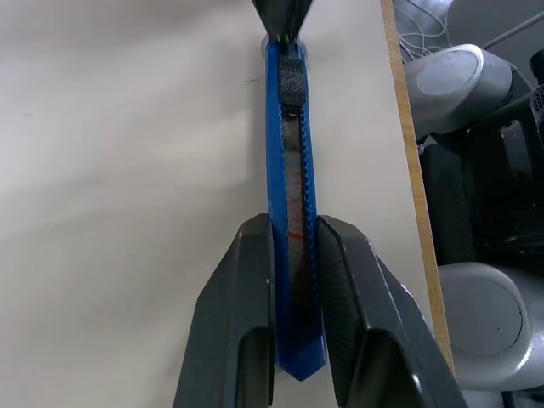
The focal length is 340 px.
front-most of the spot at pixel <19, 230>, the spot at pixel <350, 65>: The spot at pixel <19, 230>.
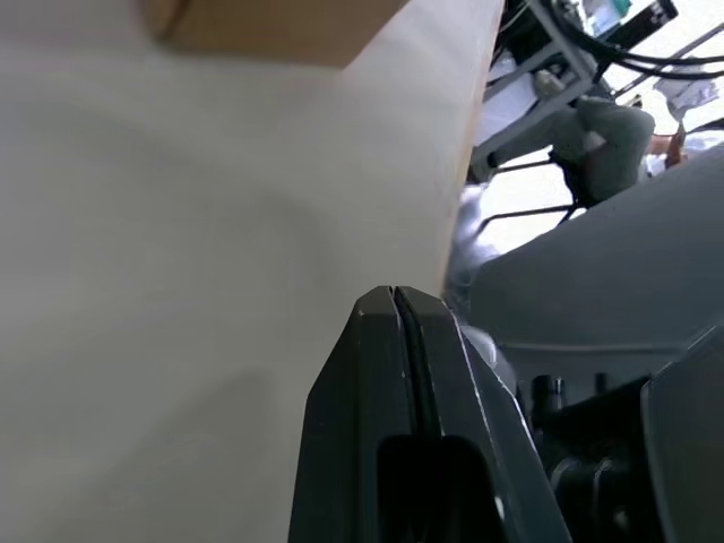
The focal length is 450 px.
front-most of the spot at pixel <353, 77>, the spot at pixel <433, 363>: The spot at pixel <433, 363>.
